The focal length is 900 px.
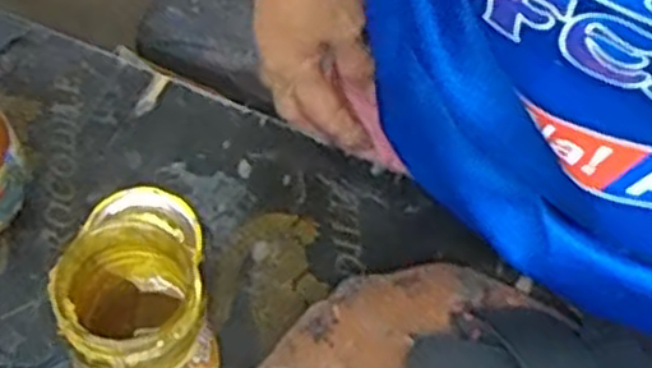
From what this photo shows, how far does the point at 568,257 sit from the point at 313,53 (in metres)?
0.191

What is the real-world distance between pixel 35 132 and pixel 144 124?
0.060 metres

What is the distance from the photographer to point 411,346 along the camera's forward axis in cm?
40.5

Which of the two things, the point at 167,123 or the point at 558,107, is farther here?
the point at 167,123

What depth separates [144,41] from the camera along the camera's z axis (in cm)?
80.6

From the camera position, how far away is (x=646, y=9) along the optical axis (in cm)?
19.5

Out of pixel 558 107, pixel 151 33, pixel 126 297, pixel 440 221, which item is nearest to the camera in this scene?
pixel 558 107

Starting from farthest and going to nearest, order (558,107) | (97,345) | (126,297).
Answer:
(126,297), (97,345), (558,107)

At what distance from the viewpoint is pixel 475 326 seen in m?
0.410

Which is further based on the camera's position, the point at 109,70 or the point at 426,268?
the point at 109,70

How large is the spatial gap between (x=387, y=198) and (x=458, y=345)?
99 millimetres

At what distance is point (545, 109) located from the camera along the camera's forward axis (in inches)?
9.82

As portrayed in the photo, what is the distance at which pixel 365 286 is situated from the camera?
0.423 m

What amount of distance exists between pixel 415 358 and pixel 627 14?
23.0 cm

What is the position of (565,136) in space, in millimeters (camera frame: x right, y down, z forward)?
(64, -12, 253)

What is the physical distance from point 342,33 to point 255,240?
12.1 centimetres

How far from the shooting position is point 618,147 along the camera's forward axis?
0.815ft

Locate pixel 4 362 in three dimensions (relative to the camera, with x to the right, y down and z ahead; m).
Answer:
(-0.151, 0.084, 0.405)

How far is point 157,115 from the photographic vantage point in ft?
1.584

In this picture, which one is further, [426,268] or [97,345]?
[426,268]

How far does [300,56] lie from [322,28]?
0.066 ft

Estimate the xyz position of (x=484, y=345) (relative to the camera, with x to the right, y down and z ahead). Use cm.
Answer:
(6.7, 7.0, 39.5)

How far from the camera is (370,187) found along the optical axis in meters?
0.469
